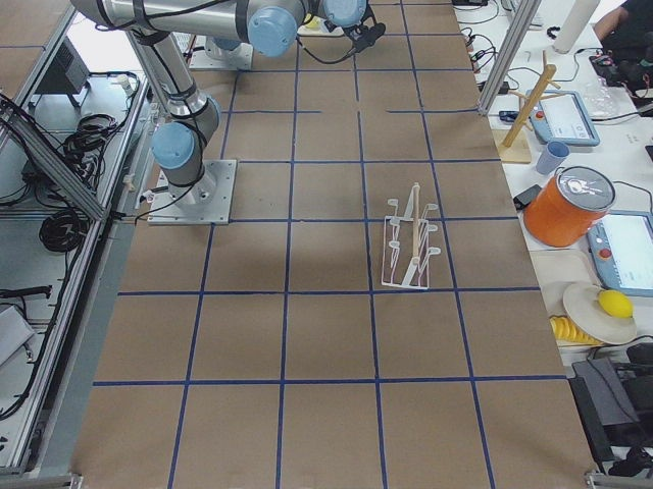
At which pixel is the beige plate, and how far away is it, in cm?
(583, 304), 108.6 cm
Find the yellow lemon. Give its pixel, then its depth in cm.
(615, 303), 103.8 cm
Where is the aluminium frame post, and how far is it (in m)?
(520, 24), 1.112 m
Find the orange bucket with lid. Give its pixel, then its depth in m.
(578, 198), 1.057 m
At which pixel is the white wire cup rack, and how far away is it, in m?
(404, 236), 1.145 m
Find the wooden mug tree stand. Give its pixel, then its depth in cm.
(515, 147), 140.7 cm
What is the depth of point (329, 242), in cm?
114.1
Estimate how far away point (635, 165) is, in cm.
137.9
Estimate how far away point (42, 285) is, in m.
1.78
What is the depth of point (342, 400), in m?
0.92
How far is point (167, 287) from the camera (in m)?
1.07
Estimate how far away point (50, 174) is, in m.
1.65
